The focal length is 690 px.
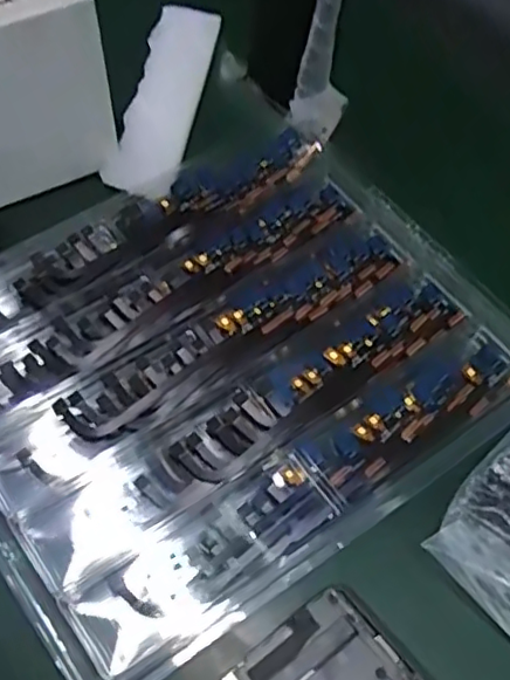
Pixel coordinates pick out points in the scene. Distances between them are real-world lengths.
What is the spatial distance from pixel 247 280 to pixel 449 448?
0.133 meters

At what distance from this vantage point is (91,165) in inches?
16.67

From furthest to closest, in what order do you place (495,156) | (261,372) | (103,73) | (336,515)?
(495,156), (103,73), (261,372), (336,515)

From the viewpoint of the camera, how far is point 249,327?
0.350 meters

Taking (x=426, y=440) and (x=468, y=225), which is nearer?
(x=426, y=440)

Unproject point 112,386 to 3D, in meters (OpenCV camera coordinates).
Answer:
(-0.069, 0.023, 0.327)

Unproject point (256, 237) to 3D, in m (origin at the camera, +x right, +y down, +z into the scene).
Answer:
(0.000, -0.055, 0.387)

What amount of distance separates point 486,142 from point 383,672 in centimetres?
106.5

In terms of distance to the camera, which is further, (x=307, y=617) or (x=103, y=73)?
(x=103, y=73)

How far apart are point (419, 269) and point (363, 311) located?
0.143ft

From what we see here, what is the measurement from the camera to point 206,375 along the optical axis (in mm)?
331

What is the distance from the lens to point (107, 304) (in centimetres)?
35.3

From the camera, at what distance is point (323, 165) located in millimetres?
417

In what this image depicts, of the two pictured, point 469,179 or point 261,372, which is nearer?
point 261,372

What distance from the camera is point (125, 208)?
385 mm

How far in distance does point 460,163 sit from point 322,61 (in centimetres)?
83.7

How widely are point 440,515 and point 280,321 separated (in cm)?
12.3

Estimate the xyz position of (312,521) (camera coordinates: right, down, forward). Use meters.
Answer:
(0.026, 0.082, 0.304)

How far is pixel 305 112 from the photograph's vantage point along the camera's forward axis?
438 mm

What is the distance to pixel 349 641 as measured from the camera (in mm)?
260

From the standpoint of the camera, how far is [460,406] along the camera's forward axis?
0.344m

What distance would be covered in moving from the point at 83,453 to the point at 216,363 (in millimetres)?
77

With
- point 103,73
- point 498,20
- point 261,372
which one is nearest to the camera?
point 261,372
